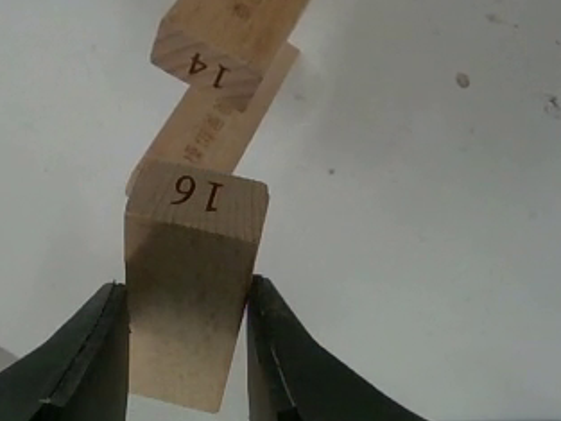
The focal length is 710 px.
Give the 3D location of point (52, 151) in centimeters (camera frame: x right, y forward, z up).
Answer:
(-11.3, 34.1, 2.9)

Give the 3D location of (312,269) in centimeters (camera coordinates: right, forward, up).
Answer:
(1.4, 33.6, -2.8)

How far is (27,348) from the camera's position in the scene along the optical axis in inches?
23.67

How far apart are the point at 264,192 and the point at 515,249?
0.558ft

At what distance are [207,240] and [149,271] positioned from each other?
18 mm

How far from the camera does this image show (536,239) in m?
0.27

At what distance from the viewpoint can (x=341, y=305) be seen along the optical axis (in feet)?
1.15

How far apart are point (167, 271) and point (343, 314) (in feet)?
0.76

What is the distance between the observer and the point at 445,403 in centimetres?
38.6

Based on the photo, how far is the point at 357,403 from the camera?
0.270ft

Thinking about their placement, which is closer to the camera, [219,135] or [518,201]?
[219,135]

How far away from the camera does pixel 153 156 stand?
0.640 feet

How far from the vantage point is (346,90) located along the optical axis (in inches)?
9.58

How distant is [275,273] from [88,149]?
0.356ft

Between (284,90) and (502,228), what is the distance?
95 mm

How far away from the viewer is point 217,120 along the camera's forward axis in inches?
8.25

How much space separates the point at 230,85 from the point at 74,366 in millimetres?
78

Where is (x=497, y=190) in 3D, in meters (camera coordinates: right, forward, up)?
(0.075, 0.253, 0.007)

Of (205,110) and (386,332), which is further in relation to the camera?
(386,332)

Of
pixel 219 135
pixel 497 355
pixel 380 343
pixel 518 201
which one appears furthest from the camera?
pixel 380 343

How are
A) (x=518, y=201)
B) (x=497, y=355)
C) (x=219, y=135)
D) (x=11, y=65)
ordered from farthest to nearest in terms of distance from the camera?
(x=497, y=355)
(x=11, y=65)
(x=518, y=201)
(x=219, y=135)

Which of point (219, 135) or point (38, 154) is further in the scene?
point (38, 154)

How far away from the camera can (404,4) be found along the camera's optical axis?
0.21 m
